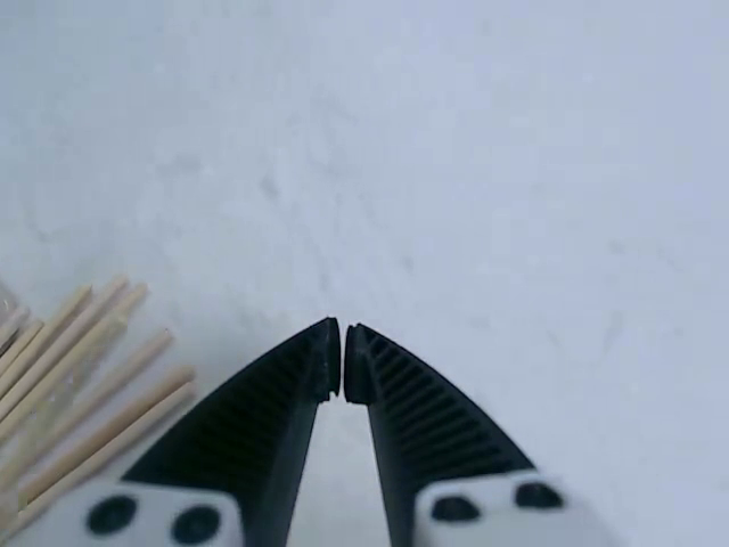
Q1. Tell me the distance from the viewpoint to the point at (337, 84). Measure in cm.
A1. Around 23.1 cm.

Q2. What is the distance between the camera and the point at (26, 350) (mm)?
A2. Around 219 mm.

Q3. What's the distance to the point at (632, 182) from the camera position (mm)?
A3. Around 209 mm.

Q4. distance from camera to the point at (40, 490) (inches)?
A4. Around 8.1 in.

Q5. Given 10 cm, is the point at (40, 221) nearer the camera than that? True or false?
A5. False.

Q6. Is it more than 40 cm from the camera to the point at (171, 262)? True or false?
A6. False.

